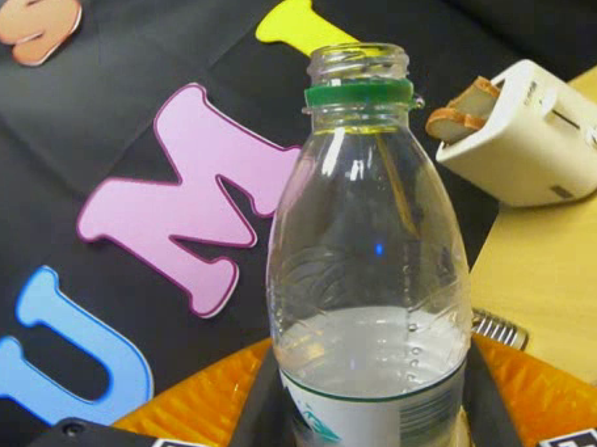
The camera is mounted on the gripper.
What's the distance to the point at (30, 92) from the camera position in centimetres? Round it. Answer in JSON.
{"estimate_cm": 69}
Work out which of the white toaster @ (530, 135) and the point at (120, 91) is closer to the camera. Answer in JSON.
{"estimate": "white toaster @ (530, 135)"}
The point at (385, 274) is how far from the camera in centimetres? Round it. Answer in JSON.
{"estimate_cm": 11}
